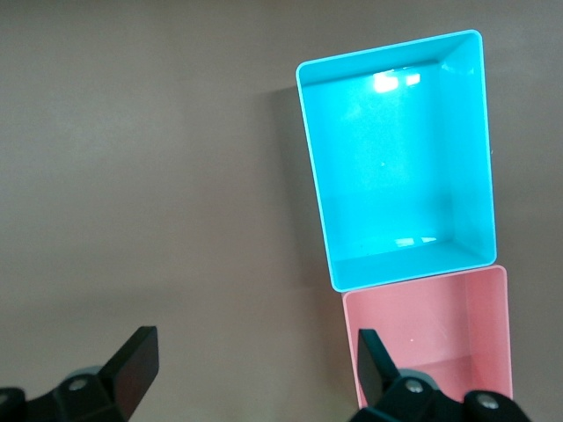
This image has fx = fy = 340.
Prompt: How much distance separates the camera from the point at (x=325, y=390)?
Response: The range from the camera to the point at (x=325, y=390) is 0.639 m.

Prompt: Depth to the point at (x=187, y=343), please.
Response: From the lens, the point at (x=187, y=343) is about 0.618 m away.

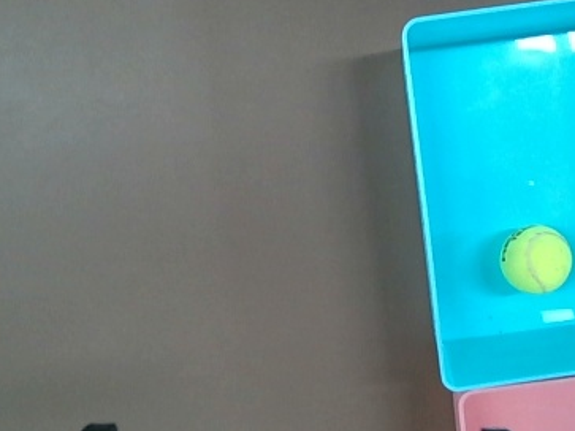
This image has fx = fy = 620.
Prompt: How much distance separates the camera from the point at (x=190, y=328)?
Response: The range from the camera to the point at (x=190, y=328) is 0.643 m.

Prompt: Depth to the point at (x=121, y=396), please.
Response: From the lens, the point at (x=121, y=396) is about 0.659 m away.

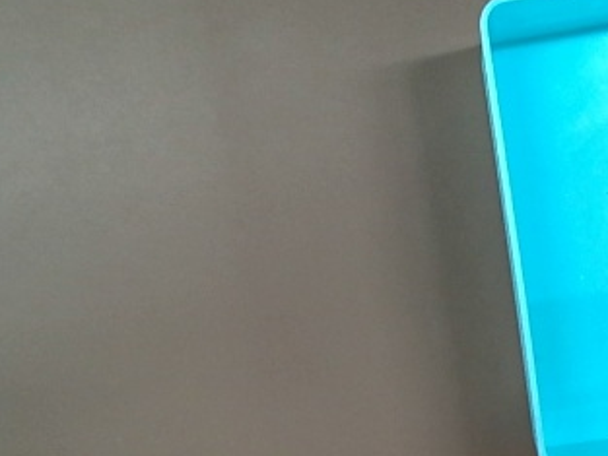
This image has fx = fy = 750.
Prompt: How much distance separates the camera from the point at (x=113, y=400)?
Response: The range from the camera to the point at (x=113, y=400) is 0.583 m.

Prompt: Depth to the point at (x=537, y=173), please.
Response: From the lens, the point at (x=537, y=173) is about 0.530 m away.

